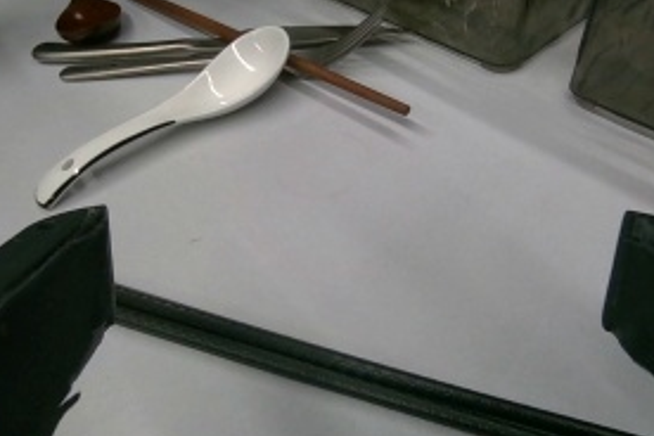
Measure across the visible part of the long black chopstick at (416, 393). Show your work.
Actual span ~ 1.0 cm
Edge pixels: (410, 414), (421, 378)
Span in the image = sqrt((421 - 410)**2 + (414 - 378)**2) = 38 px
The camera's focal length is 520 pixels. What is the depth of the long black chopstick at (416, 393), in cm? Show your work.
Depth = focal length * actual span / span in the image = 520 * 1.0 / 38 = 13.7 cm
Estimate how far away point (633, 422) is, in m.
0.128
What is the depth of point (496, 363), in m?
0.144
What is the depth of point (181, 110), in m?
0.237
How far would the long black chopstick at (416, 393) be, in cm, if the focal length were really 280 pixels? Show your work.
Depth = focal length * actual span / span in the image = 280 * 1.0 / 38 = 7.4 cm
